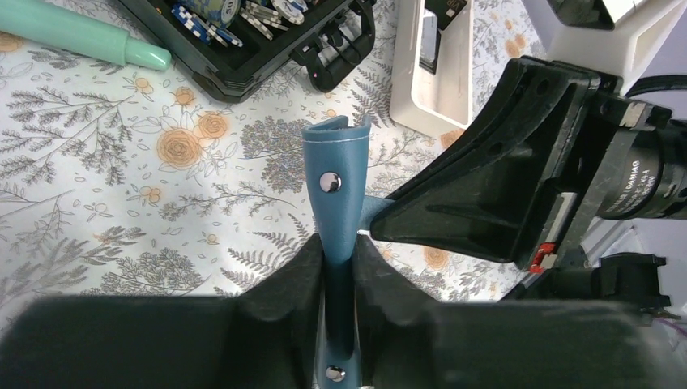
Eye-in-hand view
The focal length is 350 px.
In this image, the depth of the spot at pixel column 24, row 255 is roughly 10 in.
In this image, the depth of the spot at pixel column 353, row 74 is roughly 18 in.
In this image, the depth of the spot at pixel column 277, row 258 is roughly 14 in.
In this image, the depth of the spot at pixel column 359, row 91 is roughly 18 in.
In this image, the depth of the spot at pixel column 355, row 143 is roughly 4 in.
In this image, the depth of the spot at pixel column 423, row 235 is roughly 8 in.
